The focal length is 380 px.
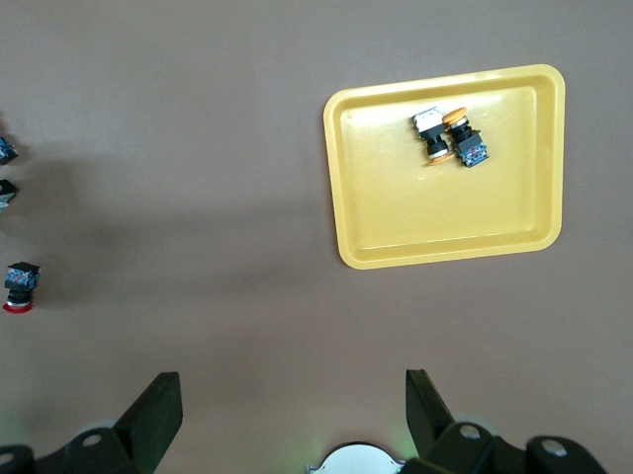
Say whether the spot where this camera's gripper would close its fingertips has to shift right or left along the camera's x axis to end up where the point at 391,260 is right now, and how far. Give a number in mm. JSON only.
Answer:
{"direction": "right", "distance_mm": 121}

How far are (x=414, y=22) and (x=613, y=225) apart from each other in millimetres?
431

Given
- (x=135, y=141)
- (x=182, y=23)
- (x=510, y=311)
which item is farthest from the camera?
(x=510, y=311)

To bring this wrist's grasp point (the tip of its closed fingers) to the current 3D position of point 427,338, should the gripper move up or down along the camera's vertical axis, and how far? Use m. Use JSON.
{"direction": "down", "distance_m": 0.108}

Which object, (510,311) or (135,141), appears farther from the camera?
(510,311)

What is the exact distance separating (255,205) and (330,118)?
176 millimetres

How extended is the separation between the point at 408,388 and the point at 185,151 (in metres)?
0.529

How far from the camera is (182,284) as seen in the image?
0.633 meters

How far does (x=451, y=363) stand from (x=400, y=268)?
0.197 metres

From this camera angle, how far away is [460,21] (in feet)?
1.715

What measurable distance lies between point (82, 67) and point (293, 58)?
30.9cm

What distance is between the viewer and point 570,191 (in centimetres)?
57.5

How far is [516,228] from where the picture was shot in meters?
0.593

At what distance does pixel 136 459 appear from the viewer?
0.114 meters

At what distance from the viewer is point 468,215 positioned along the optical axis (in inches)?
23.25

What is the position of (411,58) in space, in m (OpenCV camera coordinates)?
(0.131, -0.254, 0.537)

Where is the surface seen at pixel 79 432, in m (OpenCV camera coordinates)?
(-0.449, 0.364, 0.712)

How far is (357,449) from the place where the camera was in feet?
2.254

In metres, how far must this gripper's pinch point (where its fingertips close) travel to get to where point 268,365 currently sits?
0.532

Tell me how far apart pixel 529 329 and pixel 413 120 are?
0.394 meters

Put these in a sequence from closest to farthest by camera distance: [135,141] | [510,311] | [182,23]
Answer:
[182,23], [135,141], [510,311]

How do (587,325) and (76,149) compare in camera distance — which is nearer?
(76,149)

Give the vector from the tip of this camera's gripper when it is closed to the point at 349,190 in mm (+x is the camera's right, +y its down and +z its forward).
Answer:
(58, -134, 421)

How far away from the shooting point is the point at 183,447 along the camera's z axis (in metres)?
0.713

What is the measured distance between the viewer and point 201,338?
65.6cm

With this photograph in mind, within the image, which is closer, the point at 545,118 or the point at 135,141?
the point at 545,118

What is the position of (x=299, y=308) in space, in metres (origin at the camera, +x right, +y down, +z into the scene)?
(-0.033, 0.116, 0.637)
